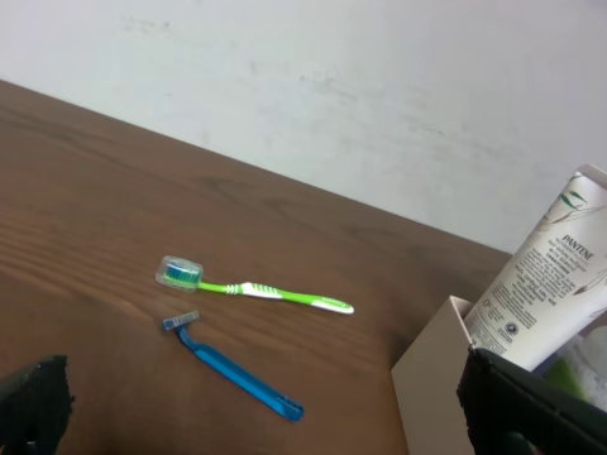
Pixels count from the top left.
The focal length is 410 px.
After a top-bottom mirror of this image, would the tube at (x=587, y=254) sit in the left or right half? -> right
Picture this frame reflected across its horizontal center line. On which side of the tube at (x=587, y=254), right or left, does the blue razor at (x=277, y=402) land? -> left
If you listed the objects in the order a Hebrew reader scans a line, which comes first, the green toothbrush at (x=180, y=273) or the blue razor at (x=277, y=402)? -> the blue razor
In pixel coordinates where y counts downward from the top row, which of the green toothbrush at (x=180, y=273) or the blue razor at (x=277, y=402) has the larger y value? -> the blue razor
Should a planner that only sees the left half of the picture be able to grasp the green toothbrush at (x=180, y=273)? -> yes
